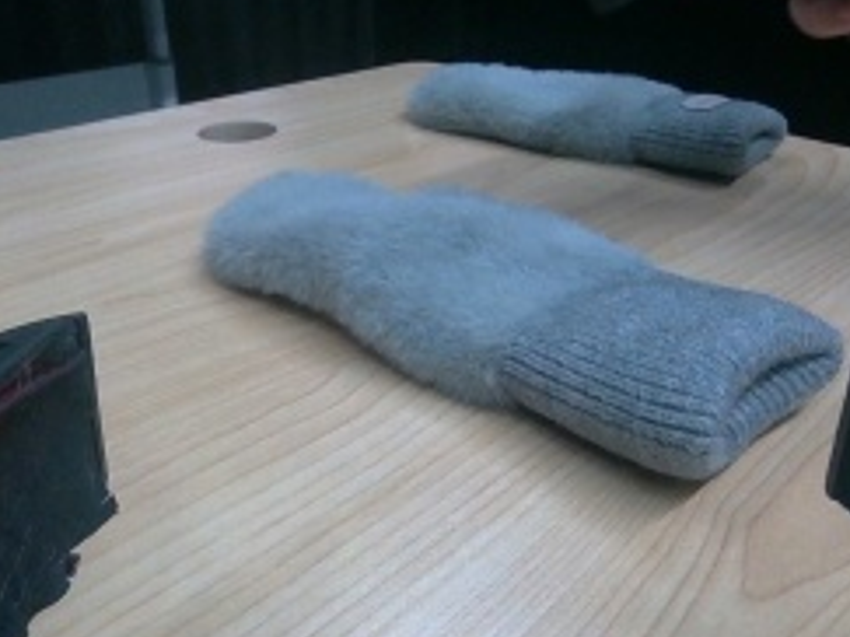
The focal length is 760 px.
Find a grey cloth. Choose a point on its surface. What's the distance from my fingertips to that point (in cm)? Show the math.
Where the fingertips would meet: at (460, 373), depth ≈ 11.4 cm
Grey cloth: at (505, 306), depth ≈ 23.0 cm
Ahead = object depth - fingertip depth = 23.0 - 11.4 = 11.6 cm
Right of the fingertips ≈ 2.4 cm
Down from the fingertips ≈ -1.2 cm
Straight-line distance = sqrt(ahead^2 + right^2 + down^2) = sqrt(11.6^2 + 2.4^2 + (-1.2)^2) = 11.9 cm
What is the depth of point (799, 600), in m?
0.164
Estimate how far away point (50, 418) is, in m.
0.077
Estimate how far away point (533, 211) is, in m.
0.289
